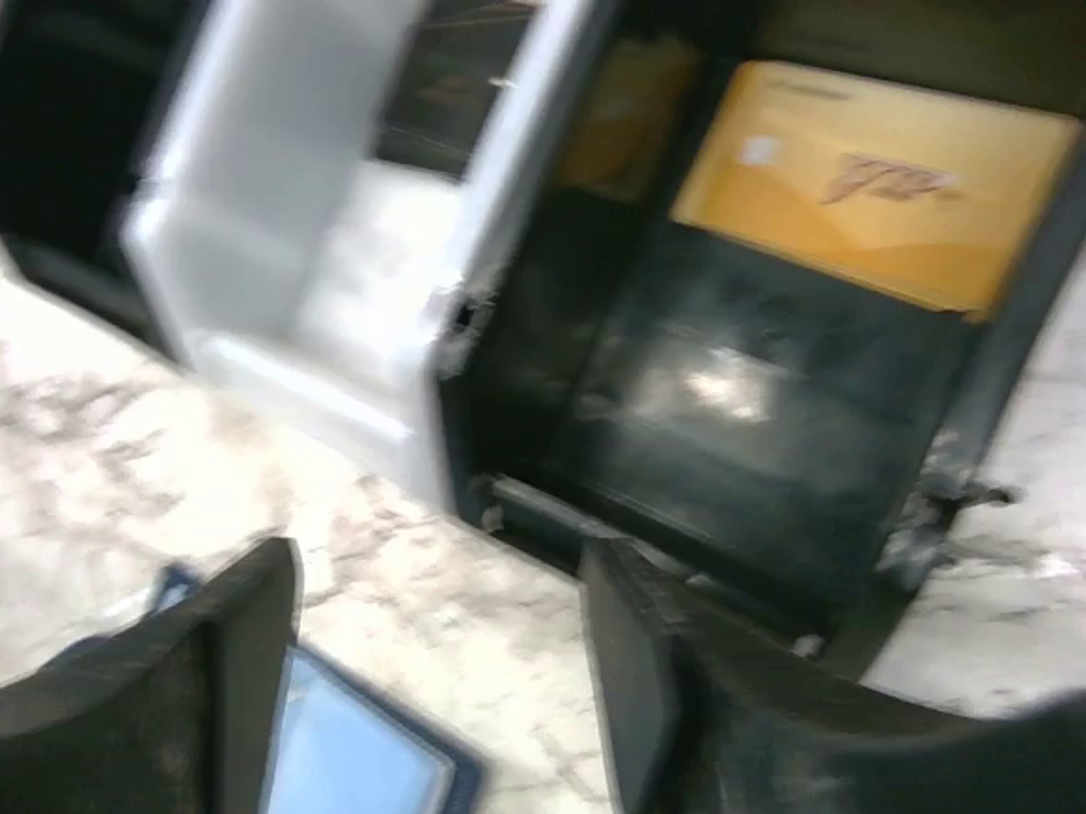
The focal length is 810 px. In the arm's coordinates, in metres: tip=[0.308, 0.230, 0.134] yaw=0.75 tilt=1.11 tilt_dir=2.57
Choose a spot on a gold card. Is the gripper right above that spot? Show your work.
Gold card: pixel (877, 176)
Where the gripper would land: (624, 570)
Offset right in the picture ~ 0.082 m
Offset up in the picture ~ 0.108 m
Picture right, in the arm's axes = (cos(yaw), sin(yaw)) = (cos(0.75), sin(0.75)) = (0.732, 0.682)
Picture up, in the arm's axes = (-sin(yaw), cos(yaw)) = (-0.682, 0.732)
Move = offset right * picture right + offset up * picture up = 0.082 * (0.732, 0.682) + 0.108 * (-0.682, 0.732) = (-0.014, 0.135) m
Target = tip + move = (0.308, 0.230) + (-0.014, 0.135) = (0.294, 0.365) m
Distance to move = sqrt((-0.014)**2 + 0.135**2) = 0.136 m
Lined up (within 0.02 m)? 0.136 >= 0.02, so no
